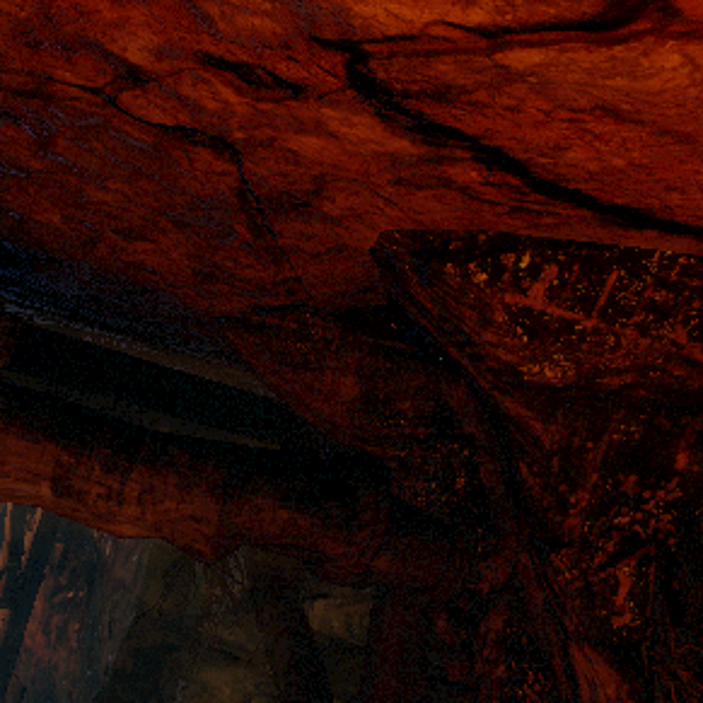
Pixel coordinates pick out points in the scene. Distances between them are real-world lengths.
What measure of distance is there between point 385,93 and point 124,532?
1.88 m

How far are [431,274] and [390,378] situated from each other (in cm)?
94

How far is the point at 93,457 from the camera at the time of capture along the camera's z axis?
256 centimetres

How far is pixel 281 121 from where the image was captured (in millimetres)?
1677

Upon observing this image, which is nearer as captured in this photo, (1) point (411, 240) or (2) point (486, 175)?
(2) point (486, 175)

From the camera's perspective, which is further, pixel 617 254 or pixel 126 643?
pixel 126 643

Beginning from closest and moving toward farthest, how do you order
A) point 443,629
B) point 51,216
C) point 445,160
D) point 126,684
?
1. point 445,160
2. point 51,216
3. point 443,629
4. point 126,684

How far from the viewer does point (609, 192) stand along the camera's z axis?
166cm

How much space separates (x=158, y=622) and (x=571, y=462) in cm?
393

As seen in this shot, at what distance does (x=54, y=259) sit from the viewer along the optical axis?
2726mm

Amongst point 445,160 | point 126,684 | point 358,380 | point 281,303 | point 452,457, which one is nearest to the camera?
point 445,160

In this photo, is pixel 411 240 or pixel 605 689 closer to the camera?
pixel 411 240

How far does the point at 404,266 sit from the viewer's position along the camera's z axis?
2.22 meters

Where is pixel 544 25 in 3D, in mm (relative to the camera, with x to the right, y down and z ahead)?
(277, -469, 1047)

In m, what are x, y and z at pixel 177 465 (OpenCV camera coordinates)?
(-0.60, 0.36, 2.73)

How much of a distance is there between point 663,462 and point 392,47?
5.61 ft

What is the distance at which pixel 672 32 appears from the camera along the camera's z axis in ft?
3.37

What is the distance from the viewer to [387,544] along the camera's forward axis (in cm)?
315

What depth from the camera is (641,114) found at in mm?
1312

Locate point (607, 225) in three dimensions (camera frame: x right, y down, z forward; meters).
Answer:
(0.61, -0.31, 1.86)

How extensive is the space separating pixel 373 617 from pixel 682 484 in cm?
160

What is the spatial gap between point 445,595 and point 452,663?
315 millimetres

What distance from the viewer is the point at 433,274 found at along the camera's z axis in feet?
7.02
